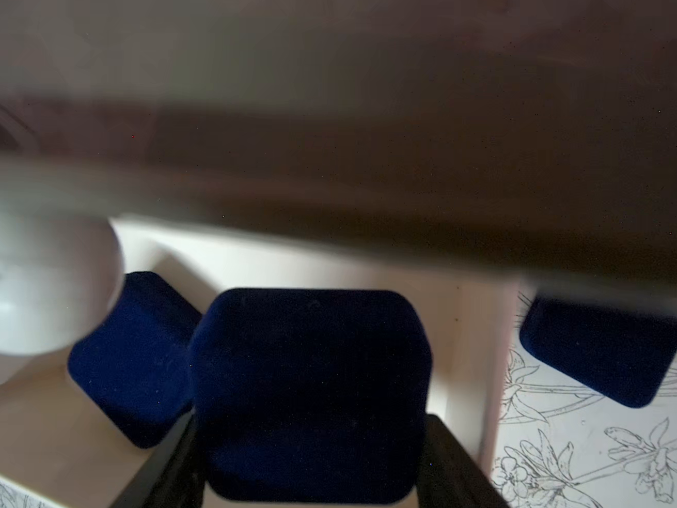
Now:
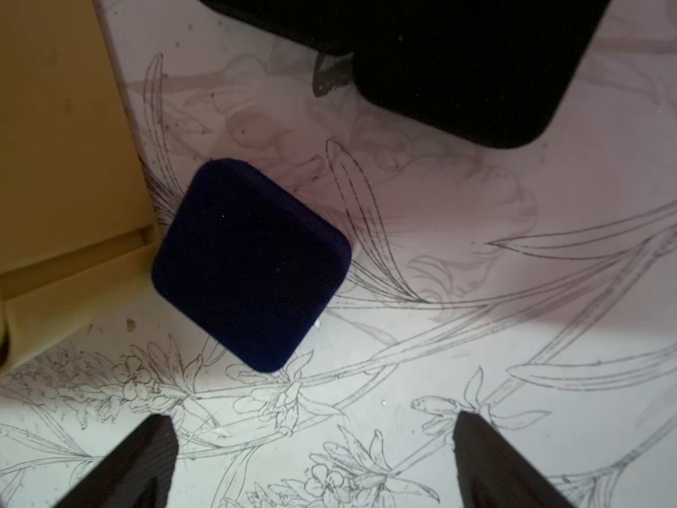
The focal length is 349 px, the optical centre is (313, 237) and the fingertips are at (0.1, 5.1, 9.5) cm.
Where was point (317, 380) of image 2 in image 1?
[534, 388]
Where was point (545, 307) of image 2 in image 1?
out of view
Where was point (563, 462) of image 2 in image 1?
out of view
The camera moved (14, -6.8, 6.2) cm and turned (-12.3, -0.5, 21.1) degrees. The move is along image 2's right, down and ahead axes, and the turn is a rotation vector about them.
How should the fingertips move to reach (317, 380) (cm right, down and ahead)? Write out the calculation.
Match in image 1: (534, 388)
Lens distortion: small
Without the rotation = (534, 388) rotated by (12.3, 0.5, -21.1) degrees = (554, 223)
Shift in x = 554 - 317 = 237 px
Pixels from centre = 554 - 313 = 241 px
Depth = (focal length * move right - pixels from centre * move ahead) / shift = (349 * 14 - 241 * 6.2) / 237 = (4886 - 1494.2) / 237 = 3391.8 / 237 = 14.3 cm
Right of the camera: about 0.2 cm
Down from the camera: about 5.4 cm
Offset = (right, down, depth) - fingertips = (0.2, 5.4, 14.3) - (0.1, 5.1, 9.5) = (0.1, 0.3, 4.8) cm
Between the fingers? no
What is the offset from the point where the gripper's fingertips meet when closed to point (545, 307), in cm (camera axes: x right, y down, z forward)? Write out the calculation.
Match in image 1: out of view, so can't triangulate
Estimated depth: about 11.7 cm
Right of the camera = (x - centre x) * depth / focal length = (545 - 313) * 11.7 / 349 = 7.8 cm
Down from the camera = (y - centre y) * depth / focal length = (307 - 237) * 11.7 / 349 = 2.3 cm
Offset = (right, down, depth) - fingertips = (7.8, 2.3, 11.7) - (0.1, 5.1, 9.5) = (7.7, -2.8, 2.2) cm
Between the fingers? no
